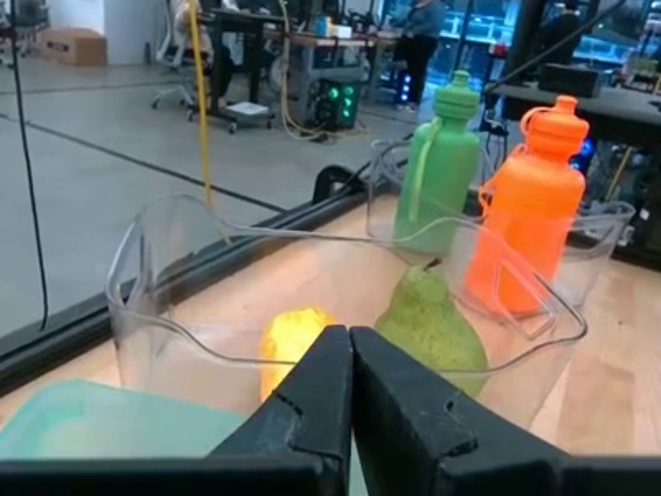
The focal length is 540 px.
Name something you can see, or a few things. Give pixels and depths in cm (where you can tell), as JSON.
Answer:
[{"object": "pear", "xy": [437, 327], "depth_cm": 32.3}, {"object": "yellow fruit", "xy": [295, 341]}]

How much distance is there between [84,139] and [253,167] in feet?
3.81

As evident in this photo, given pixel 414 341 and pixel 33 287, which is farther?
pixel 33 287

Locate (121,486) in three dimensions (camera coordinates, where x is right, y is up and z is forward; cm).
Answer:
(-1.4, -1.6, 3.4)

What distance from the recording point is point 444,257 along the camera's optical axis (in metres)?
0.57

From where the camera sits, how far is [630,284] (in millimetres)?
631

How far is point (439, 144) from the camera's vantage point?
0.56 metres

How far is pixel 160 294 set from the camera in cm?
42.0

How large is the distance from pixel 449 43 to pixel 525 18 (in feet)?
13.05

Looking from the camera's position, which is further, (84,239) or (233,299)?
(84,239)

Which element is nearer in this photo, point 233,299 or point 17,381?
point 17,381

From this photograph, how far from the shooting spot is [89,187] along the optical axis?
277.6cm

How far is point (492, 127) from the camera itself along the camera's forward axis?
1.22 metres

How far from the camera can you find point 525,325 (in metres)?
0.50

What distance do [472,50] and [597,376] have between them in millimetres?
4726

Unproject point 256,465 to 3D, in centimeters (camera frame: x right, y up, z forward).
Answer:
(-0.5, -1.5, 3.5)

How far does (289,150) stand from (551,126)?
350.5 centimetres

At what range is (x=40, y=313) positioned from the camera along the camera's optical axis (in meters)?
1.73
